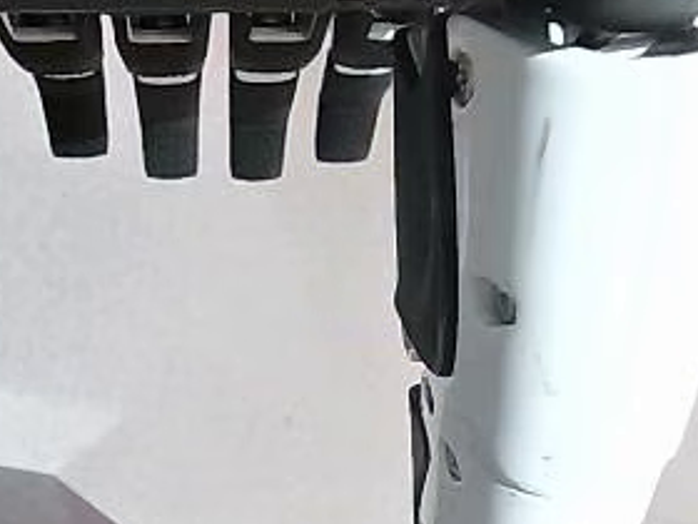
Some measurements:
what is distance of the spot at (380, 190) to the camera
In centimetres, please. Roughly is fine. 90 cm.
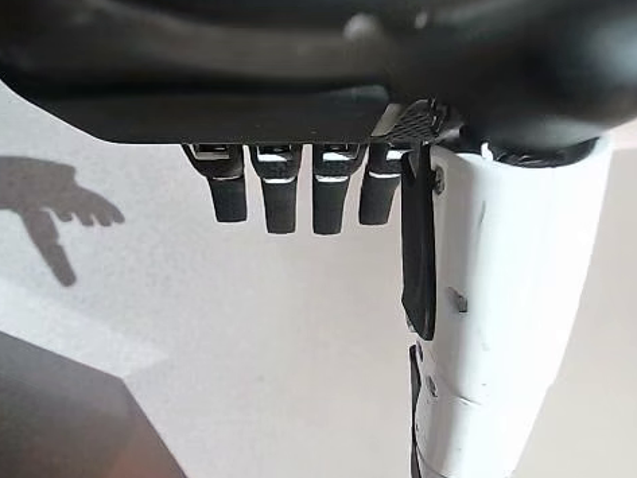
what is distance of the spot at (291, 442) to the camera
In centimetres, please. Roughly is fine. 83 cm.
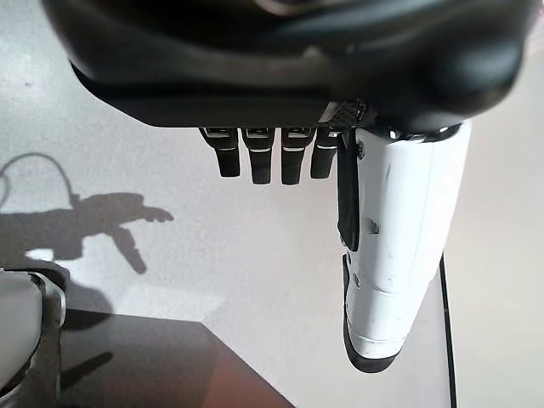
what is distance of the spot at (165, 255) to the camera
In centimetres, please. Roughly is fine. 57 cm.
